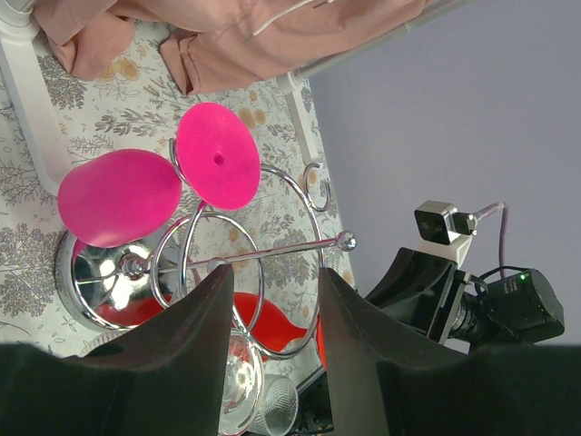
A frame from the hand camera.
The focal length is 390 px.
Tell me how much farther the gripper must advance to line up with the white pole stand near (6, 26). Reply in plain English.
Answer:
Ignoring sideways offset, the white pole stand near (6, 26) is ahead of the fingertips along the tool axis by 0.301 m.
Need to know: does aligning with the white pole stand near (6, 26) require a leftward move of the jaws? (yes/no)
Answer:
Yes
